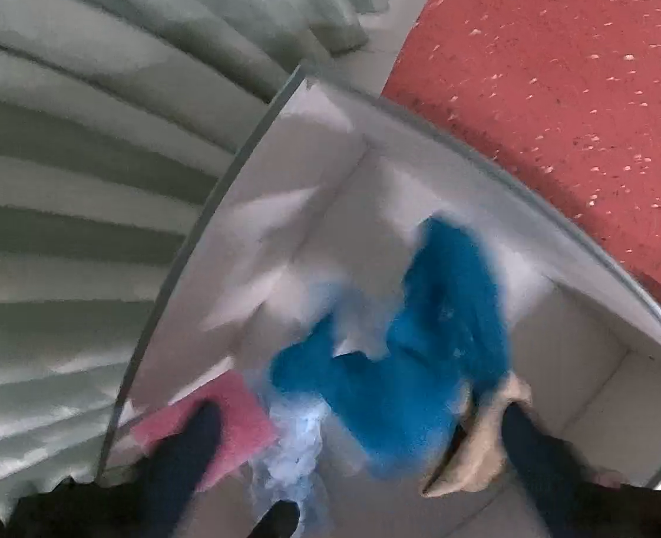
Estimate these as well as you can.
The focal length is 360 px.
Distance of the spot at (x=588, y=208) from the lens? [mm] Roughly 164 millimetres.
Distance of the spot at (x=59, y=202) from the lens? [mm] Roughly 361 millimetres.
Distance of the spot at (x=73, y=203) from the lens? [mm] Roughly 377 millimetres.
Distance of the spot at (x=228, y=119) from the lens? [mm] Roughly 537 millimetres.
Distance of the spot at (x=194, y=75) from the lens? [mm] Roughly 434 millimetres.
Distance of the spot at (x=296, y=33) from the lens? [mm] Roughly 587 millimetres.
